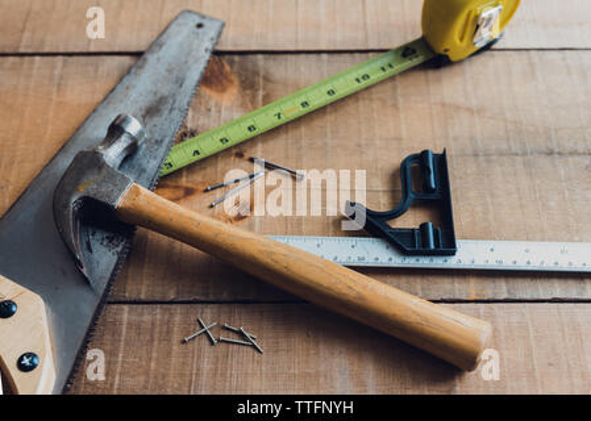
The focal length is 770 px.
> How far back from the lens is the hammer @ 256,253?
54 centimeters.
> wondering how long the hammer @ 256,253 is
32 centimeters.
